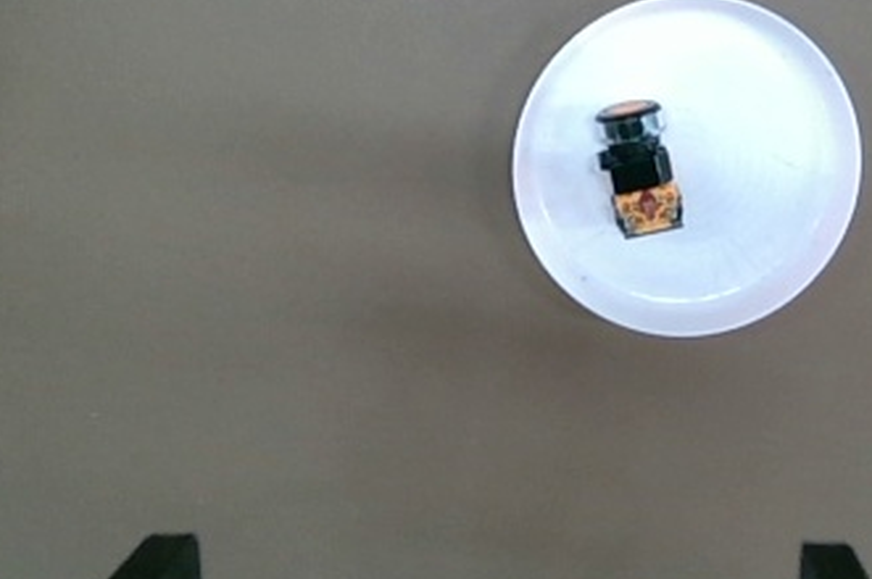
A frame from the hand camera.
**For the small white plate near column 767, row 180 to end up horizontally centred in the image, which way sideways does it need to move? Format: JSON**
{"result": "left"}

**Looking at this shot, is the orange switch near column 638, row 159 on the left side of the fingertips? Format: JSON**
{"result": false}

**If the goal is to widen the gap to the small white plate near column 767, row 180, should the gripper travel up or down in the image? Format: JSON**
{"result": "down"}

